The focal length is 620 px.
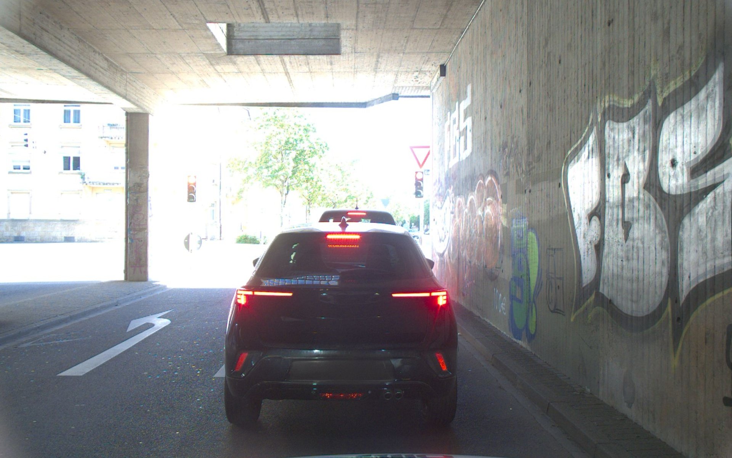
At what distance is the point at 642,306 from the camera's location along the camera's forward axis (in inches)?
181

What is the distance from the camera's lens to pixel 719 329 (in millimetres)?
3668

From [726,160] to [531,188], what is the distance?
3.73m

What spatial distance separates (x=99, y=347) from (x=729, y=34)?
23.9 feet

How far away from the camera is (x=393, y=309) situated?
4292mm

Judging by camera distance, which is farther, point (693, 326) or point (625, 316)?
point (625, 316)

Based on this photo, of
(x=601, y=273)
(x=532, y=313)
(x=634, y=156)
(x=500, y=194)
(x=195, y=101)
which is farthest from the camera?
(x=195, y=101)

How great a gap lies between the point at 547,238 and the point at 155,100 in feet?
39.6

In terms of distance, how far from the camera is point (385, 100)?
1680cm

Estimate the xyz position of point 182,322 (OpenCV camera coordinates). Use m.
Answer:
(-2.98, 1.46, 9.69)

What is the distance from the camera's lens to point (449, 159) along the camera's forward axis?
13.3 m

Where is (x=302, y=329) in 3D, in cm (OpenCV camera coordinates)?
(-49, 69, 430)

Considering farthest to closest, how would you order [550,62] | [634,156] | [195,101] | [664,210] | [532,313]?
[195,101], [532,313], [550,62], [634,156], [664,210]

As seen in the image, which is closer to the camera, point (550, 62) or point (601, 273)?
point (601, 273)

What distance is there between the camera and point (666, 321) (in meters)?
4.27

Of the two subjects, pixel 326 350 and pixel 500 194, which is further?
pixel 500 194

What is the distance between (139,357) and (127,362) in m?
0.27

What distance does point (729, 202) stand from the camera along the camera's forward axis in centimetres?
358

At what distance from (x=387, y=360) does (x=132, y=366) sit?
3.68 meters

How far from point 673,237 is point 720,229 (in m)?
0.58

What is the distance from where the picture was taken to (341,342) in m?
4.25

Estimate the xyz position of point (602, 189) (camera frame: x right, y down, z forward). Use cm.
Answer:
(200, -29, 535)

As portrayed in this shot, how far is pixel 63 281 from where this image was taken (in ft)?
54.8
